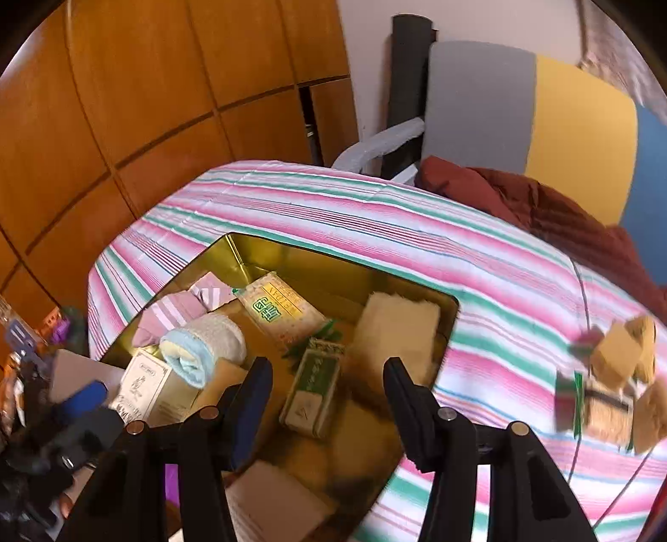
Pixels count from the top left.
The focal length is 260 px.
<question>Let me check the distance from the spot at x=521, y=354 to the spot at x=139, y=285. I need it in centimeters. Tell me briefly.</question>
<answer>My estimate is 52.0 cm.</answer>
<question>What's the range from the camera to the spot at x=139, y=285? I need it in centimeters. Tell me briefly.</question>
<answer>34.4 cm from the camera.</answer>
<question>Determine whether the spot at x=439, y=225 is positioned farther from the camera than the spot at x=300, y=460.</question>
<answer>yes</answer>
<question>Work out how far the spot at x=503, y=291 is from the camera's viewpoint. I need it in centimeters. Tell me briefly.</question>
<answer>I'd say 23.3 cm.</answer>
